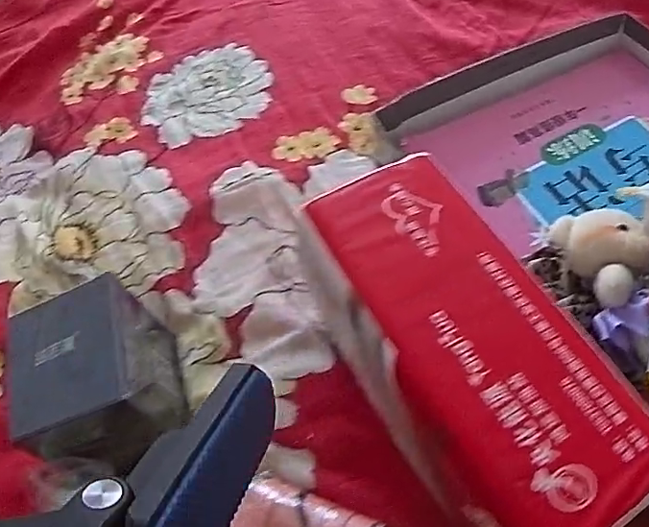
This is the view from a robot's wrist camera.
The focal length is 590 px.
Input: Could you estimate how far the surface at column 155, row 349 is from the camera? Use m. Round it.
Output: About 0.31 meters
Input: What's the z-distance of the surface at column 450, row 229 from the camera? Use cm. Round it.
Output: About 24 centimeters
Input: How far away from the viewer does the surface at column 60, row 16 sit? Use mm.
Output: About 523 millimeters
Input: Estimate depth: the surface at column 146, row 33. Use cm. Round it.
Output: About 50 centimeters
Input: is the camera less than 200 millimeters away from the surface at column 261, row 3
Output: No
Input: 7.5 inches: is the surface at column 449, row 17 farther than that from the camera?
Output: Yes
